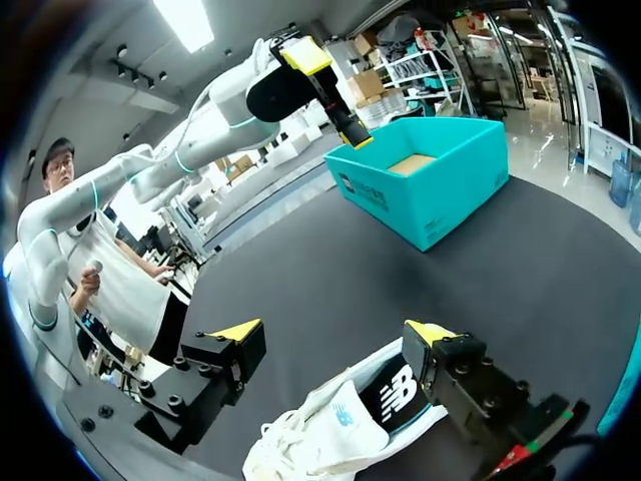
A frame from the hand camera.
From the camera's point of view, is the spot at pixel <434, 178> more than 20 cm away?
Yes.
